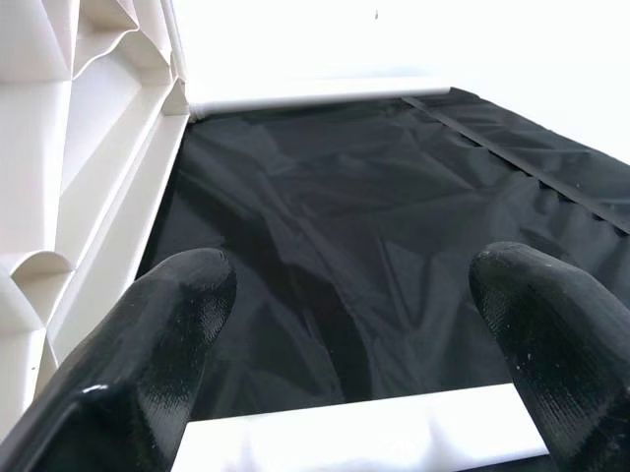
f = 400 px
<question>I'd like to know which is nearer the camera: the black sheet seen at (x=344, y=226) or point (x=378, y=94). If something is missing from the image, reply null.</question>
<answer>the black sheet seen at (x=344, y=226)</answer>
